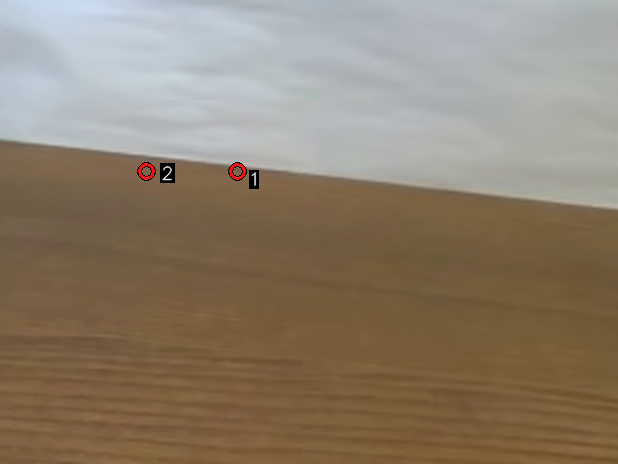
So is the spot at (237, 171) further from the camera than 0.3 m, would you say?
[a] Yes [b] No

a

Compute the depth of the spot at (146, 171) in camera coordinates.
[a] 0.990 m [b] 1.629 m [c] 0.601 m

c

